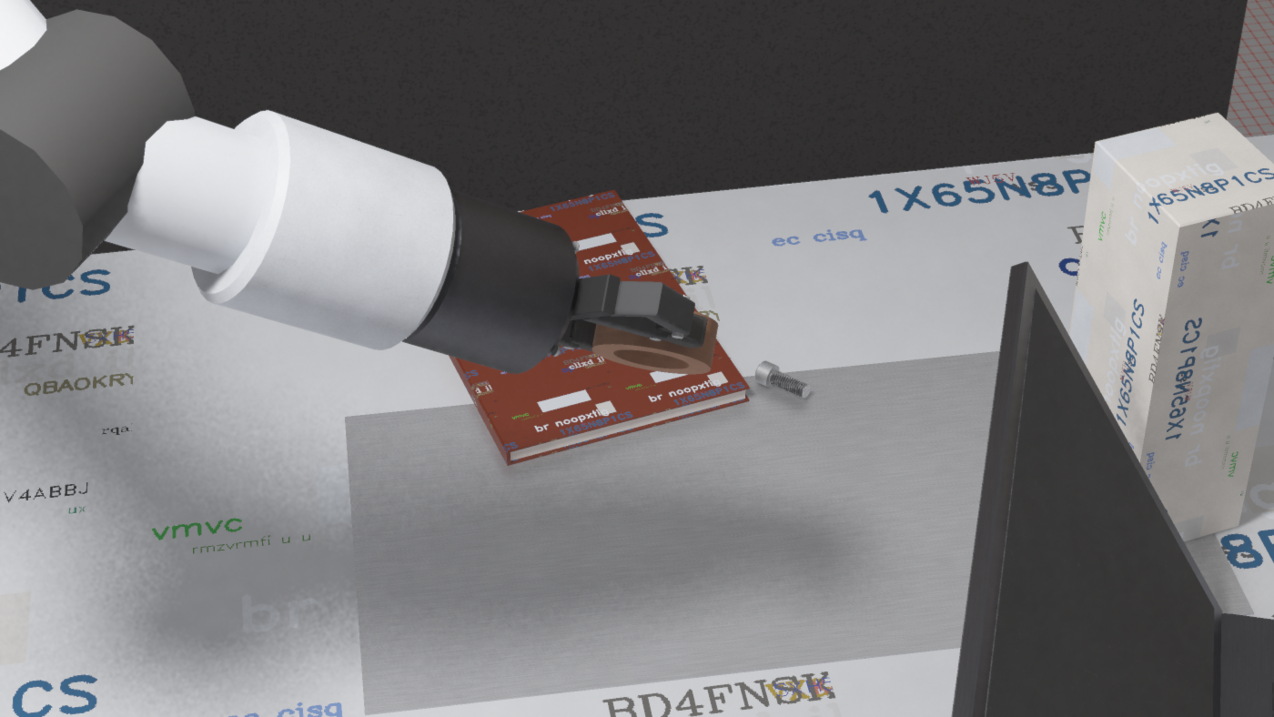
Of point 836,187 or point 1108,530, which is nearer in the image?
point 1108,530

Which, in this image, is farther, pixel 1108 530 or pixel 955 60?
pixel 955 60

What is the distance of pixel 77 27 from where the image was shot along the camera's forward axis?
804 millimetres

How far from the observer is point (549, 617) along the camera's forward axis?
3.527 feet

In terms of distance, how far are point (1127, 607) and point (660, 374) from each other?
13.23 inches

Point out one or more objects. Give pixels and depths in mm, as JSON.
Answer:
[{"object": "box", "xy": [1181, 308], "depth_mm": 1008}]

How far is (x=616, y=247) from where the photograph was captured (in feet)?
4.227

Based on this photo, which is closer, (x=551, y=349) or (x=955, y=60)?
(x=551, y=349)

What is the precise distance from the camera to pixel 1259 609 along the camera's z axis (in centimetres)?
107.5

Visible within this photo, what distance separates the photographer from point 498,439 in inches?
45.84

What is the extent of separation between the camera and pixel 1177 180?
1.003m

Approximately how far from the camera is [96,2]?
1.469 meters

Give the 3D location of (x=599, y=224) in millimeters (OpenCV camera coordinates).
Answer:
(-22, -77, 1306)

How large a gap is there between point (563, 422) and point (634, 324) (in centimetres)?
27.1

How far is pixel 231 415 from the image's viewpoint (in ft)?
3.917

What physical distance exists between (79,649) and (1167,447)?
51.3cm

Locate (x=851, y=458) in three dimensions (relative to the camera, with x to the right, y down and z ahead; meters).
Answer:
(0.109, 0.051, 1.161)

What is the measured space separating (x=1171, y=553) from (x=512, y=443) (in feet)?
1.100
